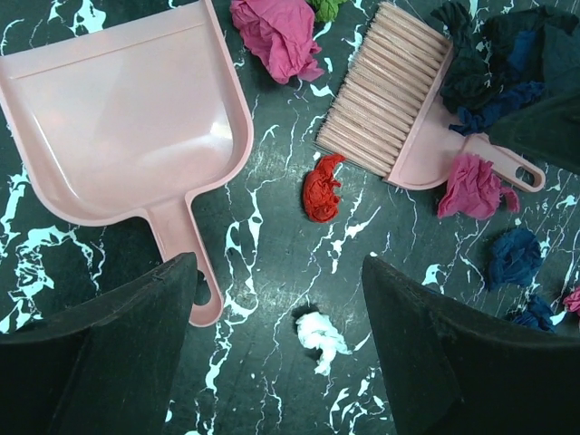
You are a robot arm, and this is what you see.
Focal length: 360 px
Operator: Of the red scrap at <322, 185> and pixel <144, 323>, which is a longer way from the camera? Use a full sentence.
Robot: When the red scrap at <322, 185> and pixel <144, 323> are compared by camera distance, the farther is the red scrap at <322, 185>.
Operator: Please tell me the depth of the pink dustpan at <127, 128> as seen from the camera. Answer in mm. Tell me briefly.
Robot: The depth of the pink dustpan at <127, 128> is 241mm.
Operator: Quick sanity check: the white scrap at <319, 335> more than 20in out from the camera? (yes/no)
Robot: No
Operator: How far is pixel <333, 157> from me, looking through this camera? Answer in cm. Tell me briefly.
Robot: Along the camera's viewing axis, pixel <333, 157> is 26.3cm out.
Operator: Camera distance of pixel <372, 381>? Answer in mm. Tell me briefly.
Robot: Pixel <372, 381> is at a depth of 293mm.
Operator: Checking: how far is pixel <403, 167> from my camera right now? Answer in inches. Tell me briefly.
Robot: In camera coordinates, pixel <403, 167> has a depth of 10.8in.
